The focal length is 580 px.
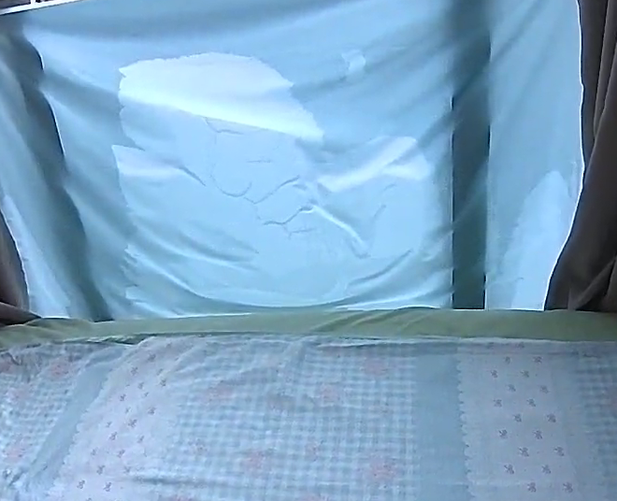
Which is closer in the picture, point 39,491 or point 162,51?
point 39,491

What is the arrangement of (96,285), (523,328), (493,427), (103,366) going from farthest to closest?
(96,285) → (103,366) → (523,328) → (493,427)

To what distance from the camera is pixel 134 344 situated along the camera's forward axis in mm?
1016

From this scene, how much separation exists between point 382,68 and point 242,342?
555 mm

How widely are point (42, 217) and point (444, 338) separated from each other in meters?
1.003

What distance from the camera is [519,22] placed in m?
0.941

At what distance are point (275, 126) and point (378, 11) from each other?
0.306m

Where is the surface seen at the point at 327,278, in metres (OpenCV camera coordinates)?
(0.043, 0.062, 1.302)

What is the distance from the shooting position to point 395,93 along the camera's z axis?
1056 mm

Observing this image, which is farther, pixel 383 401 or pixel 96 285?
pixel 96 285

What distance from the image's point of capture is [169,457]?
0.771 metres

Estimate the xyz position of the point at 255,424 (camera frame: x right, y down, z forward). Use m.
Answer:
(-0.080, 0.247, 0.802)

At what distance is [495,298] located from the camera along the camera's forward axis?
4.012 ft

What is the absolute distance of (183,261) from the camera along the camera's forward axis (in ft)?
4.413

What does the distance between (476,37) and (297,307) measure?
0.722 metres

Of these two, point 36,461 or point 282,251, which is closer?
point 36,461

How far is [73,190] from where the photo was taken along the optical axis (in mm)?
1281

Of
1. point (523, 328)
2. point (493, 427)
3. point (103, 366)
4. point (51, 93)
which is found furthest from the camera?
point (51, 93)

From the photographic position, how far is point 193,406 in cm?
85.5

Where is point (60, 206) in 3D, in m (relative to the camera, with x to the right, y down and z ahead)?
(-0.600, -0.132, 1.305)

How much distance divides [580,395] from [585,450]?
4.23 inches

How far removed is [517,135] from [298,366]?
1.966 ft

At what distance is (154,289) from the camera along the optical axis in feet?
4.531
